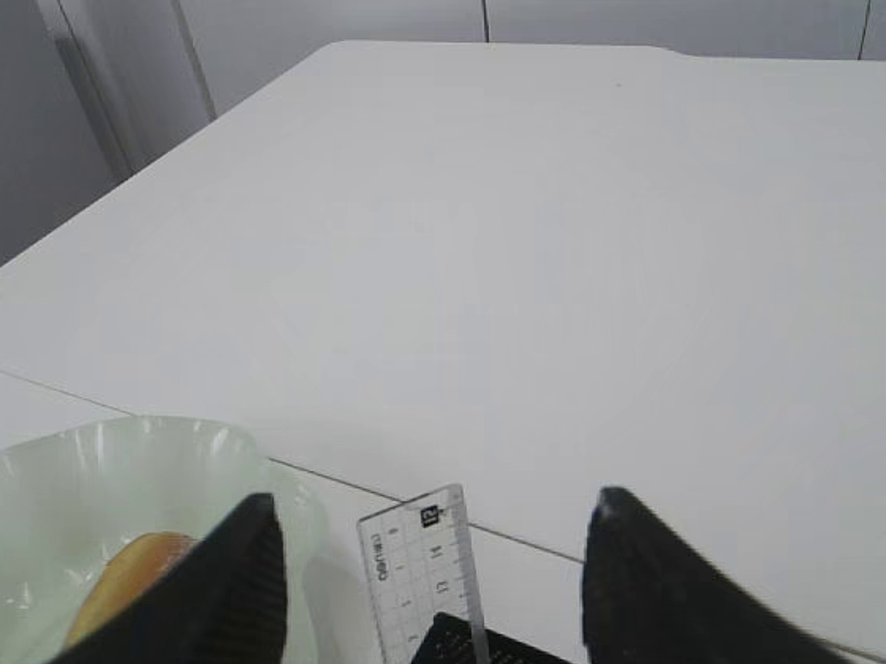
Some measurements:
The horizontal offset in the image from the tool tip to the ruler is 1 mm to the left.
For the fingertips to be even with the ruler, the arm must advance 61 mm.
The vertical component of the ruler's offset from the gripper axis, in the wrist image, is 65 mm down.
